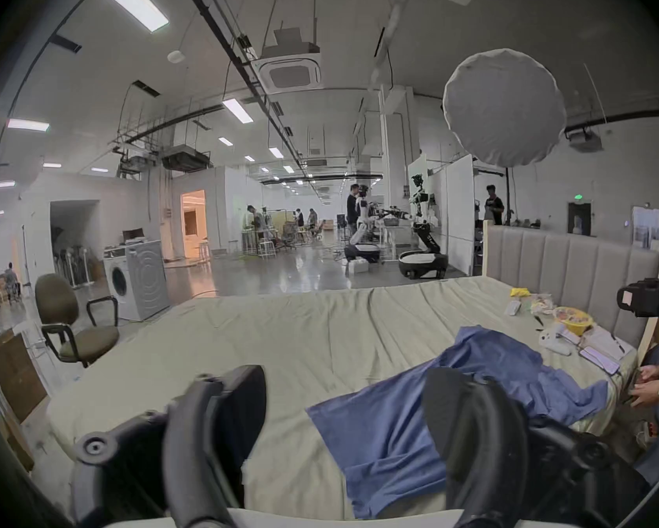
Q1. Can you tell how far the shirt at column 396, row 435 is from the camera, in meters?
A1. Approximately 0.318 meters

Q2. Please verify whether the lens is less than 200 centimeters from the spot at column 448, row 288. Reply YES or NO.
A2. YES

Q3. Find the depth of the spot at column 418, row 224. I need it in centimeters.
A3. Approximately 294.7 centimeters

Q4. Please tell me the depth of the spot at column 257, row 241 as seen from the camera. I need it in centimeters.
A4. Approximately 612.7 centimeters

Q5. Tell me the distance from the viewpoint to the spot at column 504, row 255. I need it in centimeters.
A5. Approximately 104.9 centimeters

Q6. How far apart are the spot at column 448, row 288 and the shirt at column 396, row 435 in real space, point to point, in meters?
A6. Approximately 0.974 meters

